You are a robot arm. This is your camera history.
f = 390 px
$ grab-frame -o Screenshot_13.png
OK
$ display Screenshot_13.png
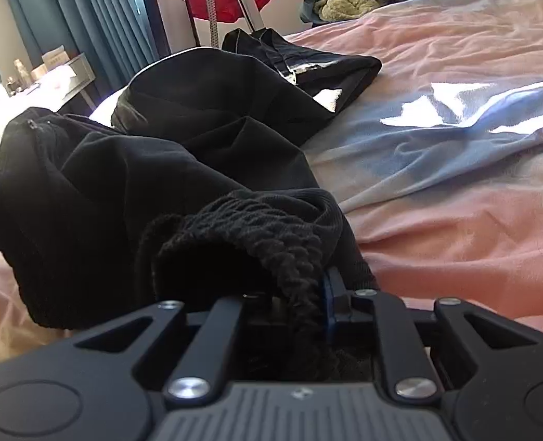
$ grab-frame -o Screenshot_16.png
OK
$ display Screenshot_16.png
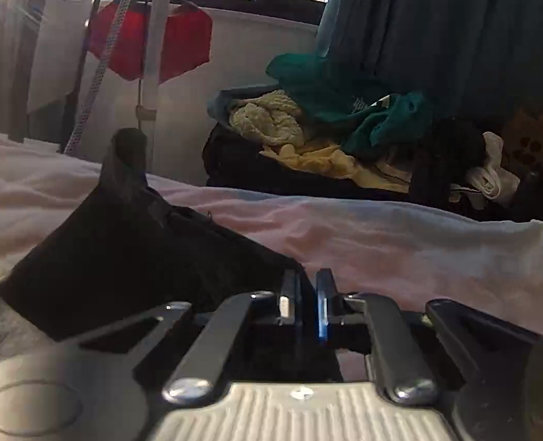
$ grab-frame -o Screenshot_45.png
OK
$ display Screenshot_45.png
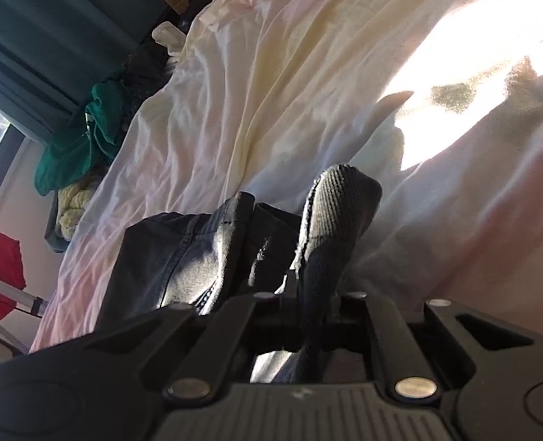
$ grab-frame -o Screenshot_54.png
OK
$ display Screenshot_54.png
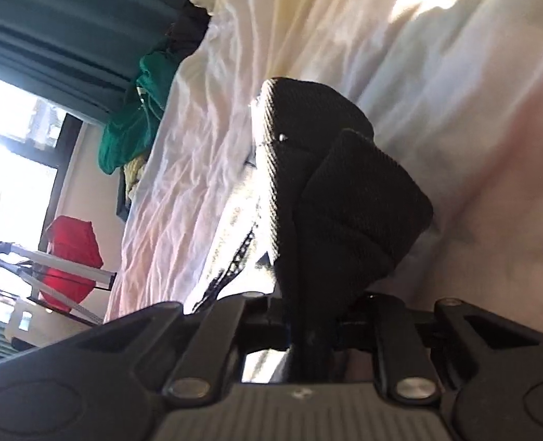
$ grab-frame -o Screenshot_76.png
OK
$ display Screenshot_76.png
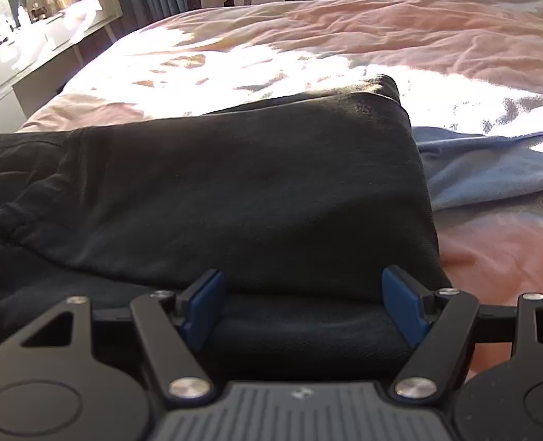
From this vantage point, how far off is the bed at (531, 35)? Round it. approx. 40 cm
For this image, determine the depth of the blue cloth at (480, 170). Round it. approx. 25 cm
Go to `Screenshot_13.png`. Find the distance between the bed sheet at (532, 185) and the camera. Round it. approx. 24 cm
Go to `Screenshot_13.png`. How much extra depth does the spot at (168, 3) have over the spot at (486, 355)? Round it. approx. 103 cm
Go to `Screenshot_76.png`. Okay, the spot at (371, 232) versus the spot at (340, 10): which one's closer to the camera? the spot at (371, 232)
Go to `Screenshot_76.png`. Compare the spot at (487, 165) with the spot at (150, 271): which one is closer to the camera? the spot at (150, 271)
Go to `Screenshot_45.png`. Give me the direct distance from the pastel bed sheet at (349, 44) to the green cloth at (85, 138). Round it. approx. 139 cm
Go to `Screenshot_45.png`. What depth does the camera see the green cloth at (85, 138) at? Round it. approx. 143 cm
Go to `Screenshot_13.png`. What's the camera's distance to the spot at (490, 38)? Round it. approx. 45 cm
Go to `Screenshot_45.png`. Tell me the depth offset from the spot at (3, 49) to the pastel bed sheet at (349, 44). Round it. approx. -91 cm
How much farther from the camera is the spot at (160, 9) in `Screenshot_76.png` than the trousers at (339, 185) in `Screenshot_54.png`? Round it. 163 cm
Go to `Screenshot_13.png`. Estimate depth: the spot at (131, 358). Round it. approx. 7 cm
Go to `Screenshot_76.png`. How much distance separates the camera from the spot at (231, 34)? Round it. approx. 57 cm
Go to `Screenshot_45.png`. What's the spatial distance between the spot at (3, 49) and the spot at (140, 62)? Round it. approx. 72 cm
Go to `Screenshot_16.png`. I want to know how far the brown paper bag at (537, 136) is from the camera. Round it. approx. 125 cm
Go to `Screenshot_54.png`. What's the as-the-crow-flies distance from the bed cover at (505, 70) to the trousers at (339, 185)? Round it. approx. 11 cm
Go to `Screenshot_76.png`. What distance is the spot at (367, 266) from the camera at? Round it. approx. 14 cm
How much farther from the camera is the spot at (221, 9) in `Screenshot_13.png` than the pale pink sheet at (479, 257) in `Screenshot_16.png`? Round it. 89 cm
